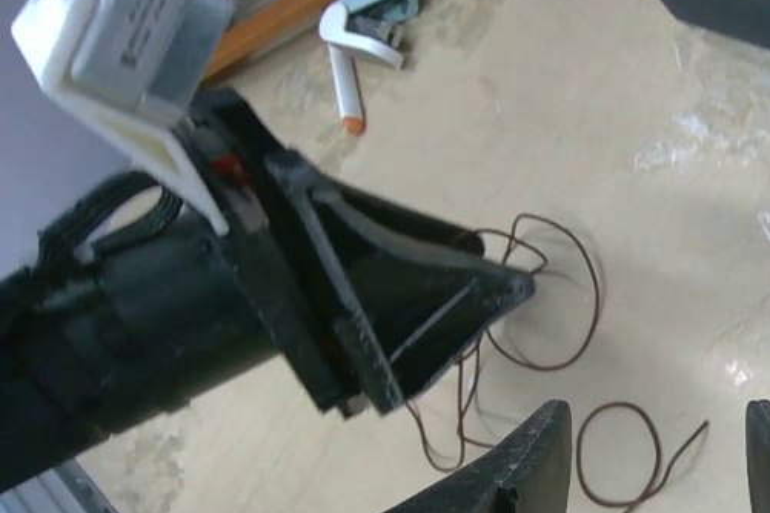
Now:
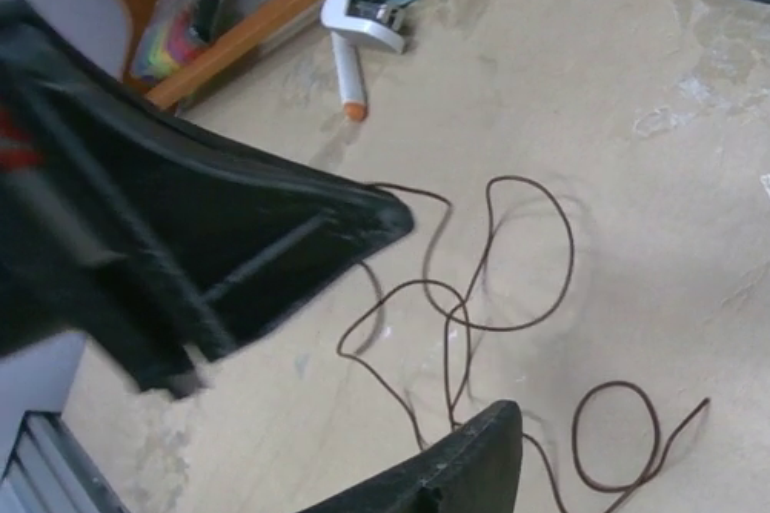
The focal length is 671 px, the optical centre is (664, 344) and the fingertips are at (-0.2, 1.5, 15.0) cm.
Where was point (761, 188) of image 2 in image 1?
[758, 226]
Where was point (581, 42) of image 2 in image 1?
[583, 72]
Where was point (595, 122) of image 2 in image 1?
[598, 152]
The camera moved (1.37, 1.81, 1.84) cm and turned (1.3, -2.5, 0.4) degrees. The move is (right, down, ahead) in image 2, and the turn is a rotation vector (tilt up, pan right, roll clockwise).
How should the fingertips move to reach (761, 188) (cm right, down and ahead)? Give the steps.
Same point in image 1: (758, 226)
Lens distortion: small
Without the rotation = (758, 226) rotated by (-1.3, 2.5, -0.4) degrees = (787, 240)
Parallax in y = 240 - 188 = 52 px
Pixels from centre = 240 - 344 = -104 px
Depth = (focal length × move down - pixels from centre × move ahead) / parallax = (671 × 1.81 - (-104) × 1.84) / 52 = (1214.51 - (-191.36)) / 52 = 1405.87 / 52 = 27.0 cm
Right of the camera = (x - centre x) × depth / focal length = (761 - 664) × 27.0 / 671 = 3.9 cm
Down from the camera = (y - centre y) × depth / focal length = (188 - 344) × 27.0 / 671 = -6.3 cm
Offset = (right, down, depth) - fingertips = (3.9, -6.3, 27.0) - (-0.2, 1.5, 15.0) = (4.1, -7.8, 12.0) cm
Between the fingers? no
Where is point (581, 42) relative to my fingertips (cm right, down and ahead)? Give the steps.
Same point in image 1: (583, 72)
Lens distortion: small
Without the rotation = (583, 72) rotated by (-1.3, 2.5, -0.4) degrees = (611, 91)
Parallax in y = 91 - 42 = 49 px
Pixels from centre = 91 - 344 = -253 px
Depth = (focal length × move down - pixels from centre × move ahead) / parallax = (671 × 1.81 - (-253) × 1.84) / 49 = (1214.51 - (-465.52)) / 49 = 1680.03 / 49 = 34.3 cm
Right of the camera ≈ -4.3 cm
Down from the camera ≈ -15.6 cm
Offset = (right, down, depth) - fingertips = (-4.3, -15.6, 34.3) - (-0.2, 1.5, 15.0) = (-4.1, -17.1, 19.3) cm
Between the fingers? no
